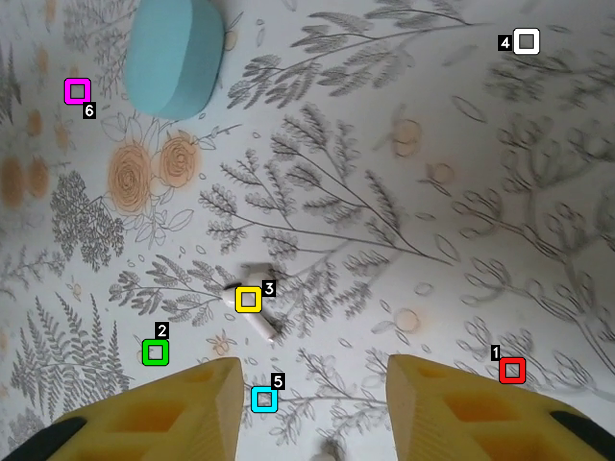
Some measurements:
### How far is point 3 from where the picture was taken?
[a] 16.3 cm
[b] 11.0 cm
[a]

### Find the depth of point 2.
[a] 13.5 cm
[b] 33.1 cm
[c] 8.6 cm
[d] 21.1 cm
[d]

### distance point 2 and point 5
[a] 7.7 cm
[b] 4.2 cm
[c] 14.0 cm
[a]

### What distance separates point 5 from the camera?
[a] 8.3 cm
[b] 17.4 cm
[b]

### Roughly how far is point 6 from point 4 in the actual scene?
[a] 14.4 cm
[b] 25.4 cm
[b]

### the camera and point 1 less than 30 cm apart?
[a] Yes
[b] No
[a]

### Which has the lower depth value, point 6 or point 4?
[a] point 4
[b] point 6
[a]

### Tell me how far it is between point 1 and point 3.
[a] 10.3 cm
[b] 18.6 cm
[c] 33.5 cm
[a]

